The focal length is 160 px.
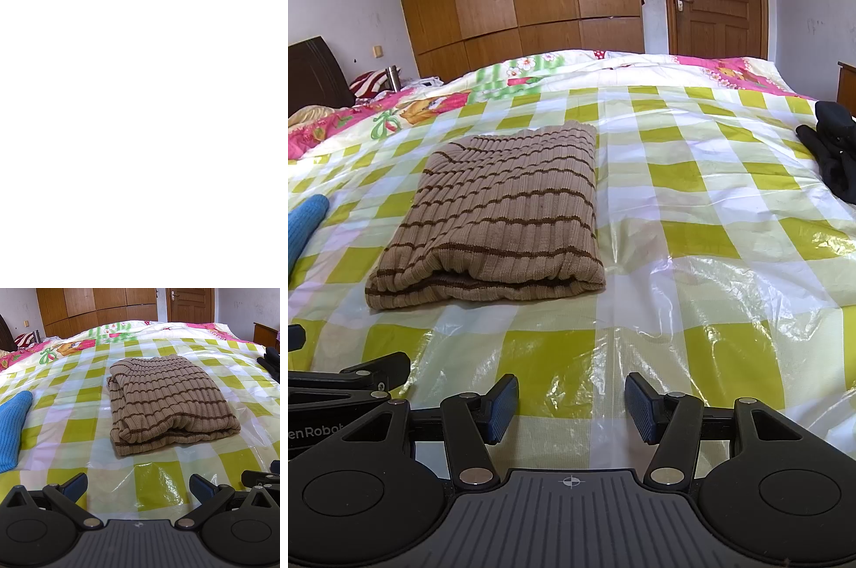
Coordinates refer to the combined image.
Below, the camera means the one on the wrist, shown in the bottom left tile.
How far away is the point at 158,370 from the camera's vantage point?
0.297 m

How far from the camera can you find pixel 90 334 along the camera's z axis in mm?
853

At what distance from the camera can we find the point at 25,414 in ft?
0.975

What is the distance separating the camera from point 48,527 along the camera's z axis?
0.047m

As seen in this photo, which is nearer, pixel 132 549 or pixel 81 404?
pixel 132 549

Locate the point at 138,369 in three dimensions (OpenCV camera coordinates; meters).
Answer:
(-0.003, -0.115, 0.306)

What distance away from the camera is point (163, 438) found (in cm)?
20.5

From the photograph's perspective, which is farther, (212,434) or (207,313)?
(207,313)

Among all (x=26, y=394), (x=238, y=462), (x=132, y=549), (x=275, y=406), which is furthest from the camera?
(x=26, y=394)

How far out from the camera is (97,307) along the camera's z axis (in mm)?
1670

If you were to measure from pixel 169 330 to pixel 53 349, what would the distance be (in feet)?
1.719

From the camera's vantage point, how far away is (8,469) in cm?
18.5

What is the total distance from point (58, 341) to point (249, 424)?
1.238 meters

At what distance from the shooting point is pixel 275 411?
0.795 ft

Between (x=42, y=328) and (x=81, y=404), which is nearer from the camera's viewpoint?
(x=81, y=404)

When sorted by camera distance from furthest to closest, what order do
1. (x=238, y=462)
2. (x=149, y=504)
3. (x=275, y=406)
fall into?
(x=275, y=406), (x=238, y=462), (x=149, y=504)

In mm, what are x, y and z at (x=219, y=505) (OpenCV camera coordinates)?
(39, 37, 66)

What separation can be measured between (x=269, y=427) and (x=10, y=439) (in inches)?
17.12

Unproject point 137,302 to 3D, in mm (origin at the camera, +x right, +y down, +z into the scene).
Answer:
(-25, -1712, 1693)

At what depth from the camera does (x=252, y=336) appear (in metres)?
1.525

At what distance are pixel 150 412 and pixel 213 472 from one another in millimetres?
114

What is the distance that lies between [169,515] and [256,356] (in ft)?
2.370

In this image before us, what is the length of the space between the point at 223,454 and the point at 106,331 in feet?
3.300
